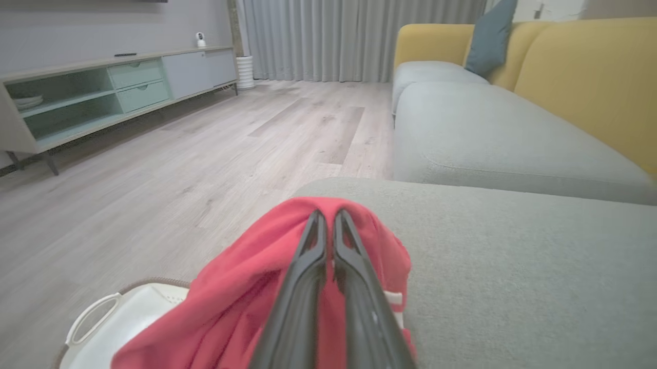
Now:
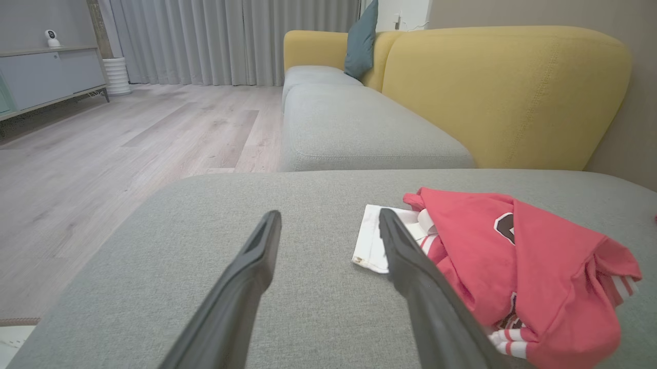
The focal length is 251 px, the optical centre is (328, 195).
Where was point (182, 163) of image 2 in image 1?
[296, 155]
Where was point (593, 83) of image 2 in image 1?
out of view
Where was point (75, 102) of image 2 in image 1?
[212, 94]
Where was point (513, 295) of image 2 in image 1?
out of view
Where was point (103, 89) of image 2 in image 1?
[234, 84]
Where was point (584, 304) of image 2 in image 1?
out of view
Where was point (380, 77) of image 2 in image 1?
[513, 74]
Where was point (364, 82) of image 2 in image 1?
[491, 79]
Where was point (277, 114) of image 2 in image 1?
[383, 112]
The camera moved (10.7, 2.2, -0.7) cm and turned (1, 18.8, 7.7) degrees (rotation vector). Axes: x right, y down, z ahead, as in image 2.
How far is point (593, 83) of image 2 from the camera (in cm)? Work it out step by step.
Match in image 1: out of view, so can't triangulate
Depth by eye: about 57.9 cm
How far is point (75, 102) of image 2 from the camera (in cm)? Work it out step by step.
Match in image 1: (212, 94)
Lens distortion: too large to triangulate
Depth by eye: about 235.4 cm
